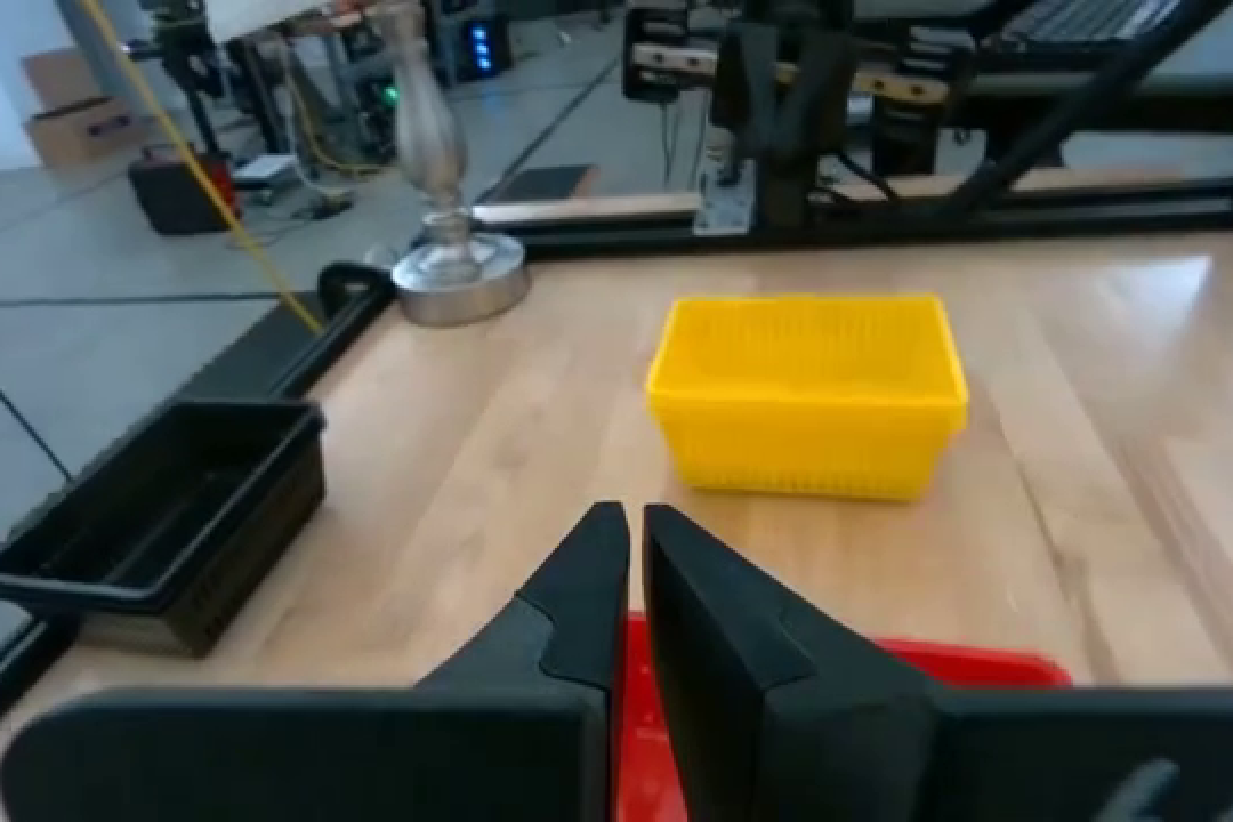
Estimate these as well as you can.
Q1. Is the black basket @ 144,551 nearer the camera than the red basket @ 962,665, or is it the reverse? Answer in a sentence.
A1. The red basket sits closer.

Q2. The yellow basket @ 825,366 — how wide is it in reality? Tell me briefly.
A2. About 15.0 cm.

